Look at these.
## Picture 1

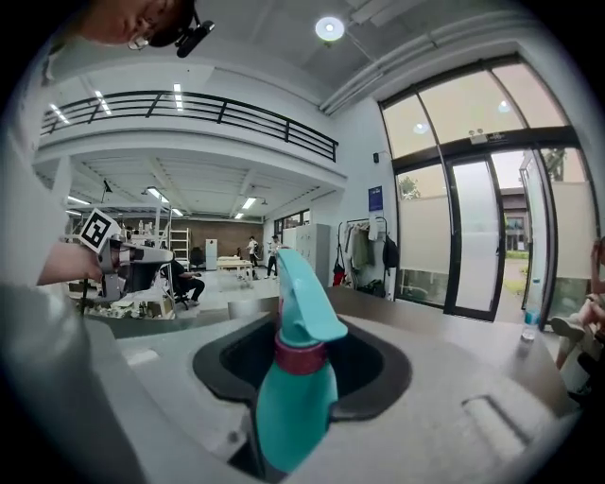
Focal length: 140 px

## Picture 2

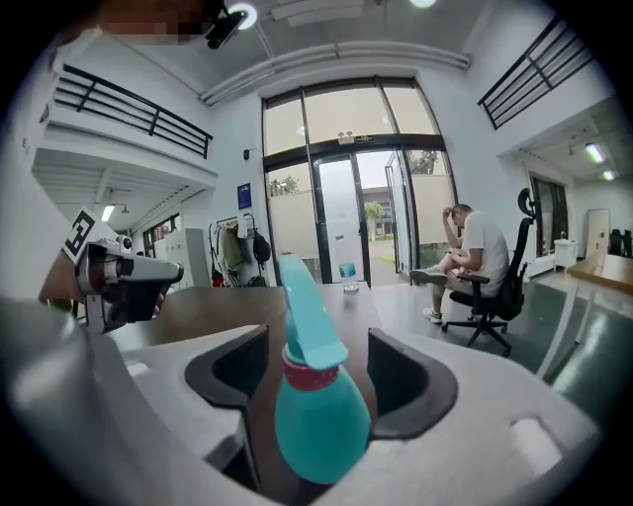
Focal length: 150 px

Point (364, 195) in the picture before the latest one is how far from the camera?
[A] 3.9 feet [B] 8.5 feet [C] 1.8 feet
B
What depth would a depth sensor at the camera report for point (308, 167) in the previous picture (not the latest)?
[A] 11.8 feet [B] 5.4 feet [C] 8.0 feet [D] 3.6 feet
C
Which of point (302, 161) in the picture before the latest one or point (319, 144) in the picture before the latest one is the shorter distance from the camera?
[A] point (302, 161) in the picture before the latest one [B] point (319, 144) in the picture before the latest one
A
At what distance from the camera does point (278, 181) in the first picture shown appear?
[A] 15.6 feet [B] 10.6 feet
B
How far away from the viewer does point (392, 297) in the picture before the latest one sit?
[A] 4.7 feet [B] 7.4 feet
B
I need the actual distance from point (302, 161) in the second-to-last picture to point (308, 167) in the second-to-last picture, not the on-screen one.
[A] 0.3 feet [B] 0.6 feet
B
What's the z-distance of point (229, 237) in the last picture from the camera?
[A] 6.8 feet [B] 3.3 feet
A
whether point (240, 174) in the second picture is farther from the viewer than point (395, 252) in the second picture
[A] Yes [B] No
B
